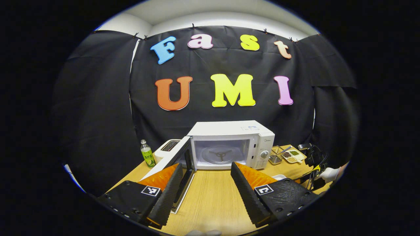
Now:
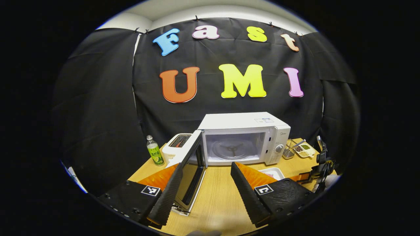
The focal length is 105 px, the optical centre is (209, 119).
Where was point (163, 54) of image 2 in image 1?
[159, 62]
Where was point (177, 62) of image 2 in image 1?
[172, 71]
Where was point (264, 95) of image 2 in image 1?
[253, 104]
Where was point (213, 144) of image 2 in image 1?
[203, 149]
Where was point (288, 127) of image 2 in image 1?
[273, 134]
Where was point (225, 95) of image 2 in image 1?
[215, 104]
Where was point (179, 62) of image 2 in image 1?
[174, 71]
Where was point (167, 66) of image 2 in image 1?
[162, 74]
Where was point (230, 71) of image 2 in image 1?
[221, 81]
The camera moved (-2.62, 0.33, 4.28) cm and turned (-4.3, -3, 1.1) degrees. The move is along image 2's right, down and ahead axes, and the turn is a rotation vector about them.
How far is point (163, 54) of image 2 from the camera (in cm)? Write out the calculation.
Same point in image 1: (159, 62)
Lens distortion: too large to triangulate
Depth ≈ 61.3 cm
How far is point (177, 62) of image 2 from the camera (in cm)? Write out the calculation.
Same point in image 1: (172, 71)
Lens distortion: too large to triangulate
Depth ≈ 64.2 cm
